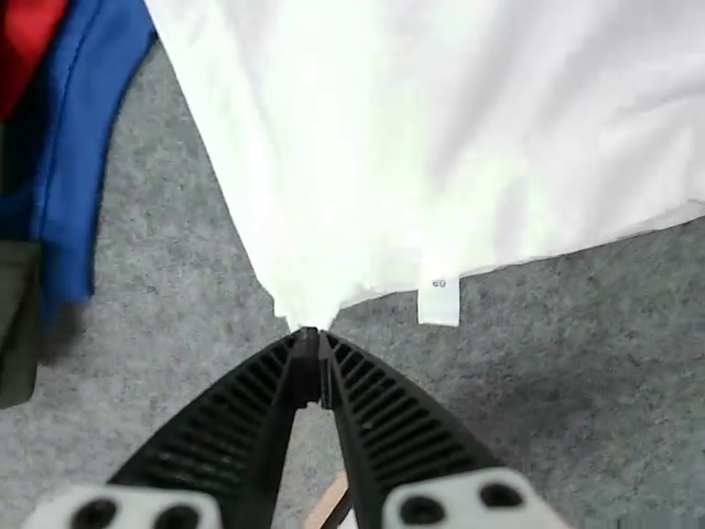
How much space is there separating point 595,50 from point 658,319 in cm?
11.0

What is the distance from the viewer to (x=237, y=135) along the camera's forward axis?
7.03 inches

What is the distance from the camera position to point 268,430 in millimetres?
93

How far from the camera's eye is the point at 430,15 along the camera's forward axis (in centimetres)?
16.4

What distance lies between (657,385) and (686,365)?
1.5 centimetres

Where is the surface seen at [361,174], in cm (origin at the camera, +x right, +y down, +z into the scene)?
(0.8, -3.1, 18.3)

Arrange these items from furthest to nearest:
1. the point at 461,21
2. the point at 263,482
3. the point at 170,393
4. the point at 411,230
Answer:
the point at 170,393, the point at 411,230, the point at 461,21, the point at 263,482

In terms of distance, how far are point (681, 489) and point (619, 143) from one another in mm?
177

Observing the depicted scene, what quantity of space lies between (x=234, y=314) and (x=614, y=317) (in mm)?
155

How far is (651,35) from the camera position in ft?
0.539

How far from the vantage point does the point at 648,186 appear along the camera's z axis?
183 mm

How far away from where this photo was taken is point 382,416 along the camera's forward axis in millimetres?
94

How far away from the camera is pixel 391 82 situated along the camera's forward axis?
17.1 centimetres

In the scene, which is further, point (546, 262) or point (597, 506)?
point (597, 506)

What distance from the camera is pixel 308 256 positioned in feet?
0.627

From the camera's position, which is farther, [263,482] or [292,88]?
[292,88]

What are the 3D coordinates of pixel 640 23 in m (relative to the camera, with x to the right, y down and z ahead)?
(0.098, -0.077, 0.163)

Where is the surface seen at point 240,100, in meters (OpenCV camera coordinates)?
(-0.035, -0.055, 0.174)

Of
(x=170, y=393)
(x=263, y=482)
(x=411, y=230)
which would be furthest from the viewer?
(x=170, y=393)

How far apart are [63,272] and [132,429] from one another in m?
0.081

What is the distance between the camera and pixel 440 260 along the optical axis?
0.195 metres

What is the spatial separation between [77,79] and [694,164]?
21.7 cm

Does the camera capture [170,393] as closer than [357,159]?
No
